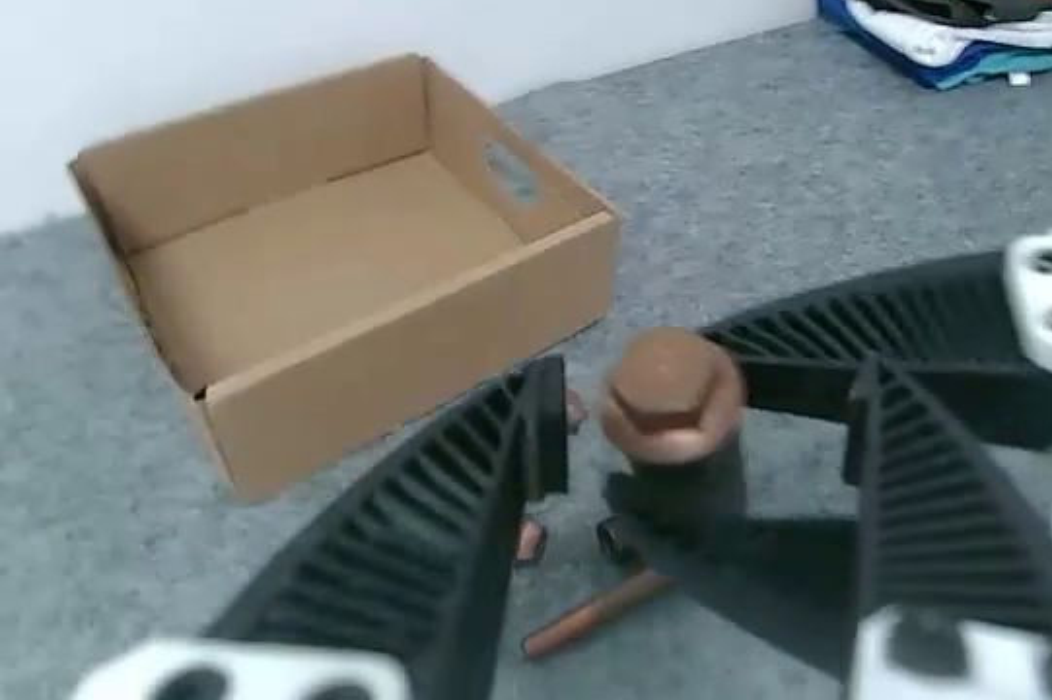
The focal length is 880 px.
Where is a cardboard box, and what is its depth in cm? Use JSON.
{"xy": [343, 247], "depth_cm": 47.0}
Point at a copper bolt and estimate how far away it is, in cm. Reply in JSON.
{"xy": [541, 646], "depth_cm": 31.3}
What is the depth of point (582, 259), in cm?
40.4
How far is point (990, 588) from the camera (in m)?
0.080
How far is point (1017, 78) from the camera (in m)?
0.673
